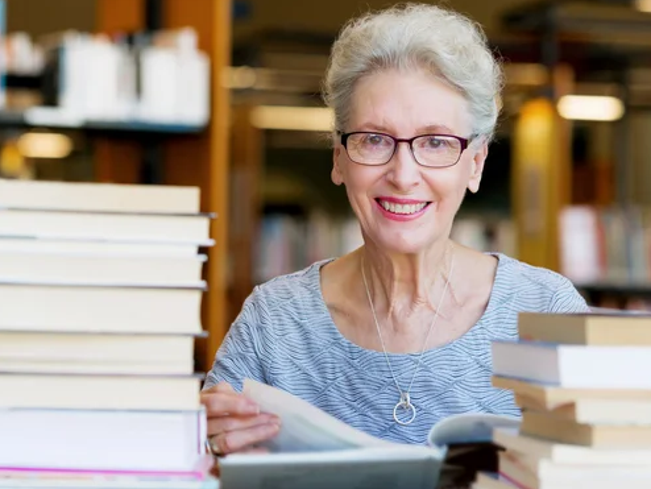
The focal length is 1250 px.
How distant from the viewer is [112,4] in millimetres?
5024

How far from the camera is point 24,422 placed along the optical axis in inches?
43.5

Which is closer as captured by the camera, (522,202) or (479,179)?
(479,179)

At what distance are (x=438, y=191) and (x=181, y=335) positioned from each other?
86 cm

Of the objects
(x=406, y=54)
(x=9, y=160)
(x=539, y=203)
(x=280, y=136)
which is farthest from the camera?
(x=280, y=136)

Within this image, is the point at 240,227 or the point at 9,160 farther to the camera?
the point at 9,160

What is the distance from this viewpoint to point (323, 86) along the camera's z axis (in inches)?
79.9

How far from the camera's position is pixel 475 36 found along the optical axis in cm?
195

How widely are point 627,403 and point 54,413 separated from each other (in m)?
0.50

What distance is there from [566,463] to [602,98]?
7.46 meters

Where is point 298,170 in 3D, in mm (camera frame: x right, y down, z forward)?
(-253, -692, 11712)

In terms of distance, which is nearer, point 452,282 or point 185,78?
point 452,282

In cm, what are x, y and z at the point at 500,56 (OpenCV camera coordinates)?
(30, -32, 213)

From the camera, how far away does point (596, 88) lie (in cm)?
789

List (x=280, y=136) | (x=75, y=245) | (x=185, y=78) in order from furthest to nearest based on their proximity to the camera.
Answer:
1. (x=280, y=136)
2. (x=185, y=78)
3. (x=75, y=245)

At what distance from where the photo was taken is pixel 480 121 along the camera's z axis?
75.8 inches

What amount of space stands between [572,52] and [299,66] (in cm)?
193

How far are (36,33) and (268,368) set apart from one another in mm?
7796

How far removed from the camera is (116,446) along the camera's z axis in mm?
1105

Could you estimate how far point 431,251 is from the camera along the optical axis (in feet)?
6.69

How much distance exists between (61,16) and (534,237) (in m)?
4.78

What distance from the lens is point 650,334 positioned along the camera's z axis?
43.1 inches

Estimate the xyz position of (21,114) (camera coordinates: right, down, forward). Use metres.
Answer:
(-1.03, -0.44, 4.24)
